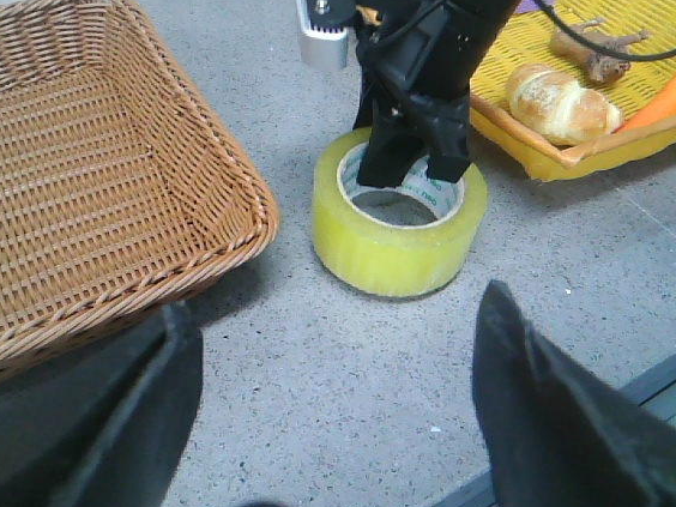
further back: pixel (399,88) or pixel (603,472):
Pixel (399,88)
nearest to cam (pixel (90,82)|pixel (189,28)):
Pixel (90,82)
pixel (525,115) z-depth:
17.8in
lens-to-pixel (411,40) distance:
12.3in
pixel (182,233) observed depth:
15.6in
3D dist pixel (189,28) to pixel (603,472):
24.3in
